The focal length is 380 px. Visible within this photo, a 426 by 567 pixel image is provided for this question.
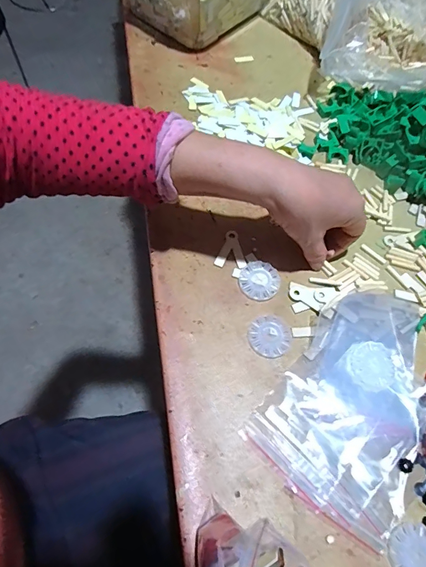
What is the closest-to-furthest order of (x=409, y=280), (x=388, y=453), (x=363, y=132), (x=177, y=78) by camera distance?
(x=388, y=453), (x=409, y=280), (x=363, y=132), (x=177, y=78)

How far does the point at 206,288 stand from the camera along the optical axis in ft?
1.230

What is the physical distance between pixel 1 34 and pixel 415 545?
1.229 m

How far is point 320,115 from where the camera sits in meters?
0.496

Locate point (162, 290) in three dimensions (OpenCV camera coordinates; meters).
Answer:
(-0.049, 0.006, 0.369)

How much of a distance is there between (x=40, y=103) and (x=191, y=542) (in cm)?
33.3

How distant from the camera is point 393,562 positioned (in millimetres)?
291

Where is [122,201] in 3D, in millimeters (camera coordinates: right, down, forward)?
(-302, -277, 1261)

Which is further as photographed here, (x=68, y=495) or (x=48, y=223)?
(x=48, y=223)

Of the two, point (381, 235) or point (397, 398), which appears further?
point (381, 235)

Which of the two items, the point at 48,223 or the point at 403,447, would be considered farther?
the point at 48,223

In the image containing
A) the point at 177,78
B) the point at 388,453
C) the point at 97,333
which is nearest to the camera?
the point at 388,453

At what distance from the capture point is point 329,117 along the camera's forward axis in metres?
0.491

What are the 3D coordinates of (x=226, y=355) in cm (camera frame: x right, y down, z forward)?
(1.2, 6.4, 34.9)

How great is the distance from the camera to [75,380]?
1.036m

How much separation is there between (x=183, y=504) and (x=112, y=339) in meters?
0.819

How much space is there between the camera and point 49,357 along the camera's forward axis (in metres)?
1.037

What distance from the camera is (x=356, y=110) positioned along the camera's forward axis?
18.40 inches

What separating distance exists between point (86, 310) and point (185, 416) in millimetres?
840

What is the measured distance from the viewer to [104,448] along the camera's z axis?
1.327 ft

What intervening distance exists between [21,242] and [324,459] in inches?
43.92

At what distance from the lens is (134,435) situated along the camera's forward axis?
1.339ft

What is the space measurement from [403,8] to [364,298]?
0.461 meters
